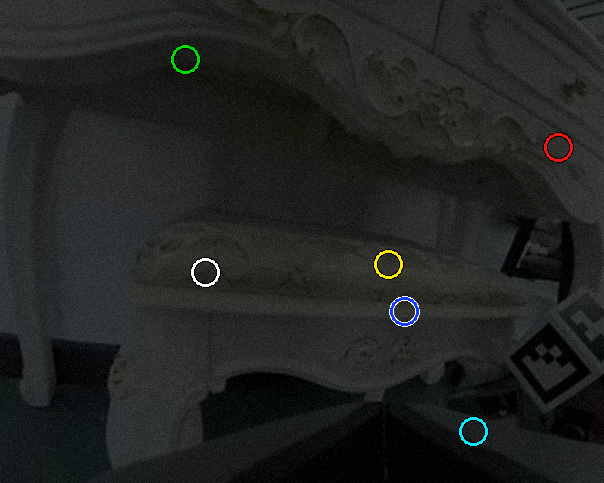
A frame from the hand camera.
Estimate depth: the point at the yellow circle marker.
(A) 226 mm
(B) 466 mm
A
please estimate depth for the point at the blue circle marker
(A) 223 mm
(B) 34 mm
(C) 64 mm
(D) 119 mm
A
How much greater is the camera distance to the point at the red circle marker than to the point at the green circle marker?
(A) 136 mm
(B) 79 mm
B
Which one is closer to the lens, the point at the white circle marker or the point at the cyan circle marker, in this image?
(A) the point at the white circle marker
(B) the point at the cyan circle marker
B
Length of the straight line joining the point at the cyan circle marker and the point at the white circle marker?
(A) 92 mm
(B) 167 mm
B
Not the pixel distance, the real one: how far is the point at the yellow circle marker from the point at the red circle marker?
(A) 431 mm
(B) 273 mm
B
